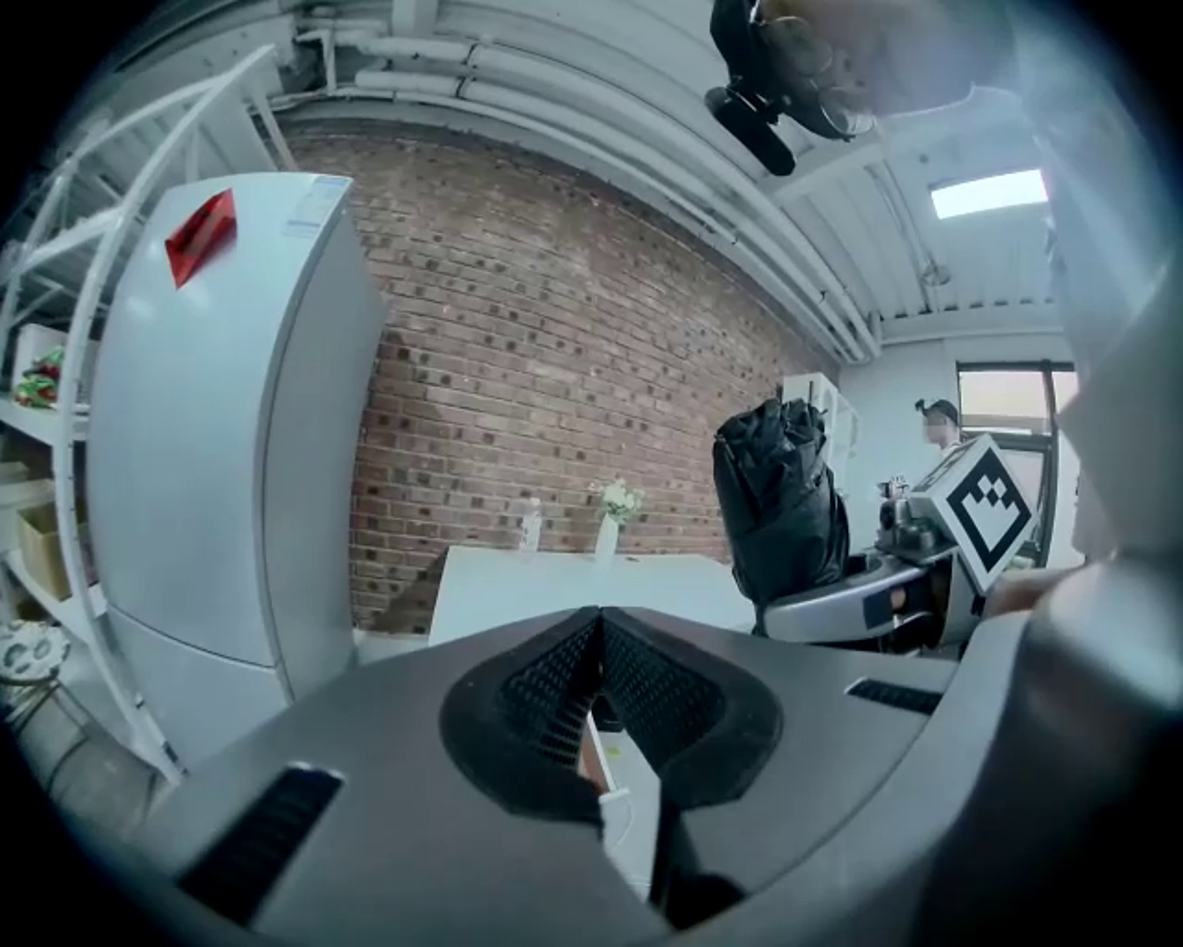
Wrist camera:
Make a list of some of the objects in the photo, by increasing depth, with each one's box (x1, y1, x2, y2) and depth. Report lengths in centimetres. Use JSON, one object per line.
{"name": "clear plastic bottle", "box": [519, 498, 543, 553], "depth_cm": 92.8}
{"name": "white flower vase", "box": [595, 514, 619, 566], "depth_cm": 103.0}
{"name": "white cabinet", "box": [782, 374, 858, 492], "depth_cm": 169.3}

